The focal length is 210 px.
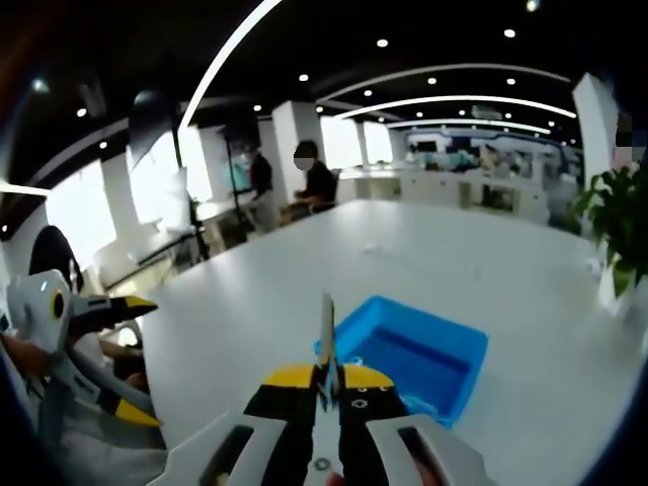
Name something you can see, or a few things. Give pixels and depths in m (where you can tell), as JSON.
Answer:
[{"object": "tweezers", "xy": [328, 333]}, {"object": "container", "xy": [415, 353], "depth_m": 0.243}]

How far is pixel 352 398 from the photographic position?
0.220 ft

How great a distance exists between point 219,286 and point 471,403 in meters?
0.555

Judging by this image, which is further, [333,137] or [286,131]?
[333,137]

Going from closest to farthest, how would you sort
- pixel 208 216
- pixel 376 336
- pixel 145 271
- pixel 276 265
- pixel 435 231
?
1. pixel 376 336
2. pixel 276 265
3. pixel 435 231
4. pixel 208 216
5. pixel 145 271

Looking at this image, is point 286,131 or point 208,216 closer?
point 208,216

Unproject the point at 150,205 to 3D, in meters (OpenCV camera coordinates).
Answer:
(-3.219, -0.976, 2.846)

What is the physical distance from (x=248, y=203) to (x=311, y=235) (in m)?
1.614

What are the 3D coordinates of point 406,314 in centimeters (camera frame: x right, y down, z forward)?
(10.2, 7.2, 25.6)

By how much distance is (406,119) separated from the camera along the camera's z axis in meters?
4.530

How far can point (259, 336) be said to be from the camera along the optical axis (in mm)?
319

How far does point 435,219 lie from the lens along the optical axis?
72.5 centimetres

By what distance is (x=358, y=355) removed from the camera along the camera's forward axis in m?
0.259

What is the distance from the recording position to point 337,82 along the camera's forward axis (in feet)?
8.893

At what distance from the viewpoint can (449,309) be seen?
0.305 metres

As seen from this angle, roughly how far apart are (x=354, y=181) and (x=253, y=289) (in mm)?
2853

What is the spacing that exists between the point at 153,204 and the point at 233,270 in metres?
3.860

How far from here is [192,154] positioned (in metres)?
3.223
